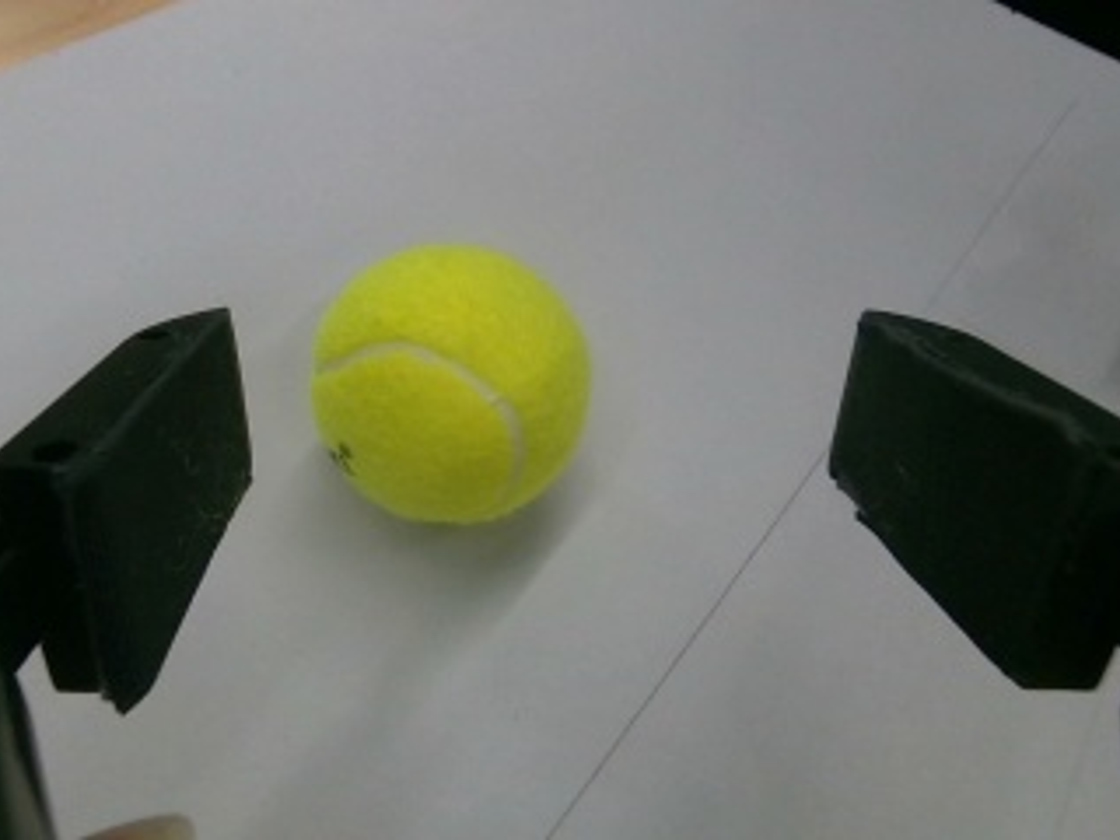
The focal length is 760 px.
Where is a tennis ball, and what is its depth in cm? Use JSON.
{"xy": [453, 383], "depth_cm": 15.4}
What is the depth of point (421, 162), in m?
0.276
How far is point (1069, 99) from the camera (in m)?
0.375
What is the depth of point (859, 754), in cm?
18.1
